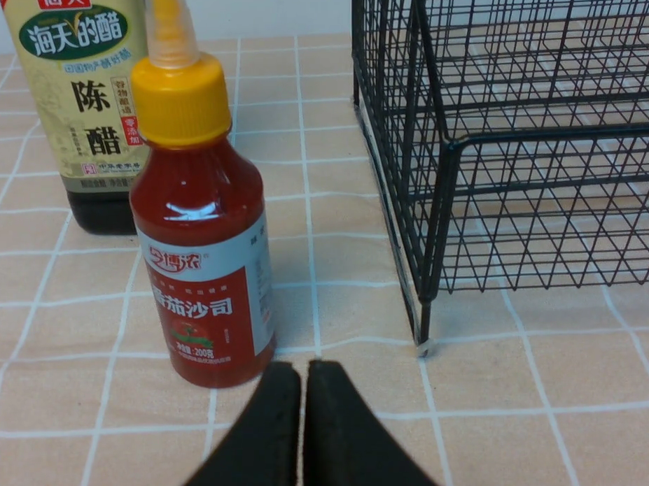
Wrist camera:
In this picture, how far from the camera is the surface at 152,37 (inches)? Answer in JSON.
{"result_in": 7.7}
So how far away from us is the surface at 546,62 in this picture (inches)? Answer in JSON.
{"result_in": 20.4}
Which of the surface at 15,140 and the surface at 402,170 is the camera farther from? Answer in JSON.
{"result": "surface at 15,140"}
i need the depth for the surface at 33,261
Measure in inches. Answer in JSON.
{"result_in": 13.6}
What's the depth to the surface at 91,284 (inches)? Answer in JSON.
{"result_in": 13.0}
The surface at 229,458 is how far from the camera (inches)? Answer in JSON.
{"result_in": 3.2}
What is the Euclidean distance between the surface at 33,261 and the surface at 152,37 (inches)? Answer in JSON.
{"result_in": 7.8}
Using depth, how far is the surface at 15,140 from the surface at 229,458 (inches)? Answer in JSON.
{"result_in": 16.9}
